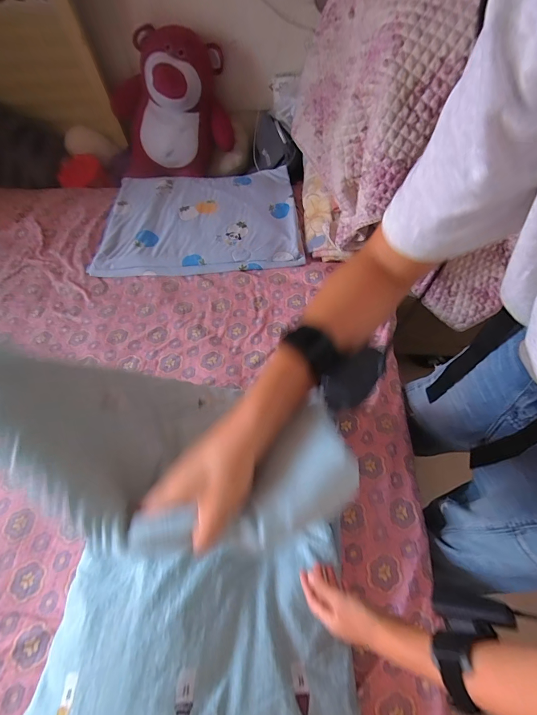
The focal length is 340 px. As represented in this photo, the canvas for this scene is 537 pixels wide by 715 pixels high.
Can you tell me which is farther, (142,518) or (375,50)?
(375,50)

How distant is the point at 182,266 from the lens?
3.272ft

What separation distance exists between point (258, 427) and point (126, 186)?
130.7 centimetres

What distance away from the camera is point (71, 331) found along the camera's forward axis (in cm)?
89.2

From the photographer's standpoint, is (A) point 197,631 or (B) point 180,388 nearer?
(A) point 197,631

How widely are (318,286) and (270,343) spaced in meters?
0.232

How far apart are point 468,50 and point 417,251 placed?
0.645 m

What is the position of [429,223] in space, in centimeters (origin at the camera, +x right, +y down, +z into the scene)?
(12.5, -10.4, 26.1)

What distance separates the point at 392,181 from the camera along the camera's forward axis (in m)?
0.735

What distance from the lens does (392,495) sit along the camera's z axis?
64.5 cm

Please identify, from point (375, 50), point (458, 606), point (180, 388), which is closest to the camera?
point (458, 606)

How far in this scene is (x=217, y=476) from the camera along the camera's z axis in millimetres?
257

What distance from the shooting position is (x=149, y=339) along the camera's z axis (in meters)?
0.873

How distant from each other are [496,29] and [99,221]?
122.2cm

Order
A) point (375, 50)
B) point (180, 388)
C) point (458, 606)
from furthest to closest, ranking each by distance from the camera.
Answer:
point (375, 50)
point (180, 388)
point (458, 606)

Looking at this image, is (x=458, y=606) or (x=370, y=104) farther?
(x=370, y=104)

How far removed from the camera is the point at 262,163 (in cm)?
141.5

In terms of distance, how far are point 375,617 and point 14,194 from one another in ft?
5.655

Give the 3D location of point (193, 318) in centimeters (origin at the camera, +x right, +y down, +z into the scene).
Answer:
(-20.1, -10.4, 89.5)

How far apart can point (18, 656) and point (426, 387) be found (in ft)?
2.732

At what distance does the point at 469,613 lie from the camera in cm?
33.4

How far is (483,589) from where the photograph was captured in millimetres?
653

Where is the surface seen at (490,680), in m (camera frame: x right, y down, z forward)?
(0.177, 0.258, 0.268)
